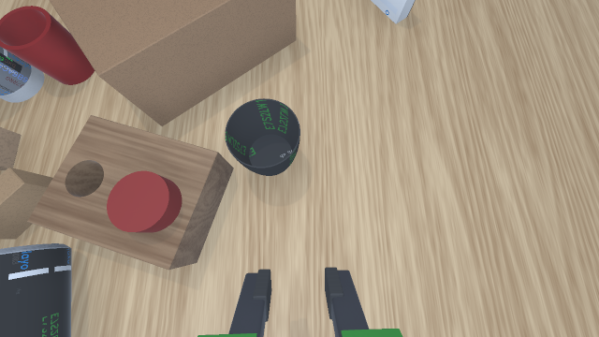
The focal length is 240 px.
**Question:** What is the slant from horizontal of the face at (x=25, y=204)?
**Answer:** ~90°.

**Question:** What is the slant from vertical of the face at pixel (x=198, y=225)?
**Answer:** ~0°.

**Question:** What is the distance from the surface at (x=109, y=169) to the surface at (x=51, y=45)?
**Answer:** ~0.162m.

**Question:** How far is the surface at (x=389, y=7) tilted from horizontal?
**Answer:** ~90°.

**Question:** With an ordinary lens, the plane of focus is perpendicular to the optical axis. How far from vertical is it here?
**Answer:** ~74°.

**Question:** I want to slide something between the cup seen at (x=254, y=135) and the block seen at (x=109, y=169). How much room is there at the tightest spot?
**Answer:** ~0.011m.

